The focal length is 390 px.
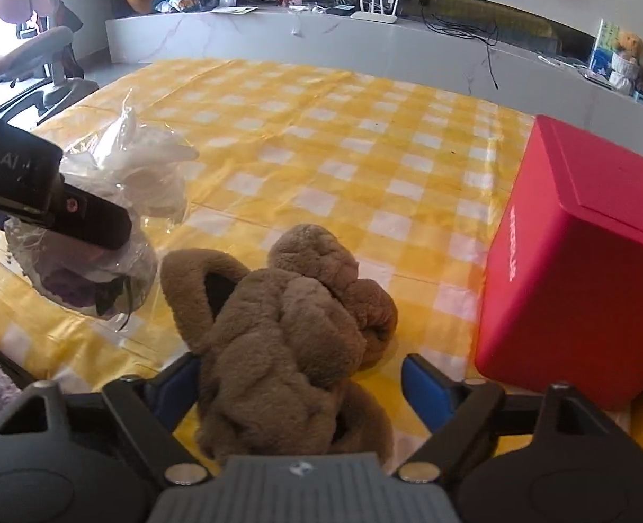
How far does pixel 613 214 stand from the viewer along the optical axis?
13.2cm

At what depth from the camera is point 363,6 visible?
60.46 inches

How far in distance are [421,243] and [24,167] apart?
0.250 m

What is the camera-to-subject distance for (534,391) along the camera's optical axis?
0.650ft

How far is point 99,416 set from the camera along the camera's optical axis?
0.074 metres

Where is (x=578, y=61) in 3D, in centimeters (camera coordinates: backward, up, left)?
(-136.7, 91.6, -119.0)

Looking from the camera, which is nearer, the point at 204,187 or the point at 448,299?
the point at 448,299

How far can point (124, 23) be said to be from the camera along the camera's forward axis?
175.8 cm

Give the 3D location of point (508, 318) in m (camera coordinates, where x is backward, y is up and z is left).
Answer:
(-0.179, -0.028, -0.092)

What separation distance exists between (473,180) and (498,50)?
4.445 feet

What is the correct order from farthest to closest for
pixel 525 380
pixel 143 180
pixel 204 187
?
1. pixel 204 187
2. pixel 525 380
3. pixel 143 180

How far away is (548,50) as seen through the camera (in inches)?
55.10

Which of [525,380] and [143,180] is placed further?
[525,380]

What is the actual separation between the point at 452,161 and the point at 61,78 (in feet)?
5.957

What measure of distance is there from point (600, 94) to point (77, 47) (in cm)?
272.4

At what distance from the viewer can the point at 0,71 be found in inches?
38.62

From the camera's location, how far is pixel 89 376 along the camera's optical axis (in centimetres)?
19.0
